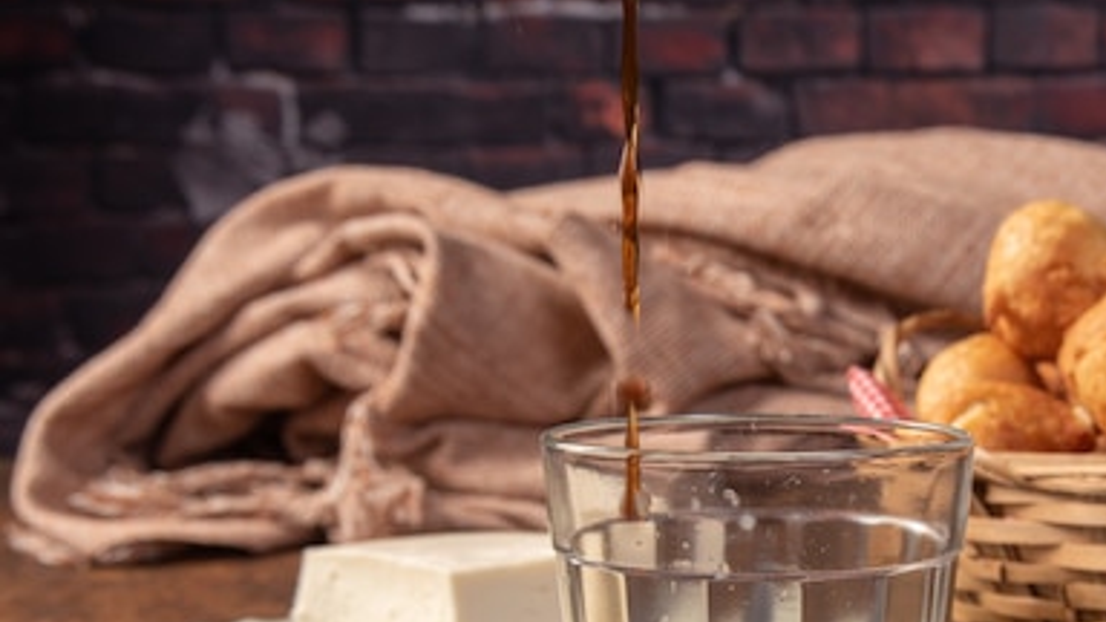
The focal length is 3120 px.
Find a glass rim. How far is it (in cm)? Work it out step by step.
Pixel: (758, 424)
Endpoints: (540, 442), (972, 442)
Size in pixels = 972 - 540 = 432 px
Physical size: about 6.8 cm
Depth = focal length * physical size / size in pixels = 3120 * 6.8 / 432 = 49.1 cm
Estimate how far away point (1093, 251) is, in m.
0.692
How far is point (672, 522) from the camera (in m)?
0.479
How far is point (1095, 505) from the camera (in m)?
0.606
